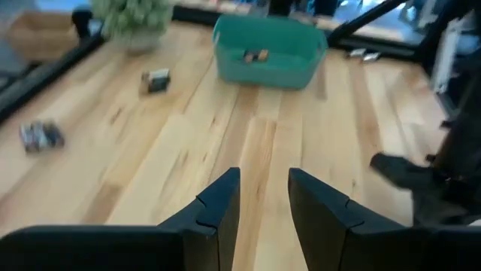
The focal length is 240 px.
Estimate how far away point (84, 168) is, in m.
0.320
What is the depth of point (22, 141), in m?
0.327
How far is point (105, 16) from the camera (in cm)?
43.8
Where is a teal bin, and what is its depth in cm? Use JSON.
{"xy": [294, 41], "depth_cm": 52.5}
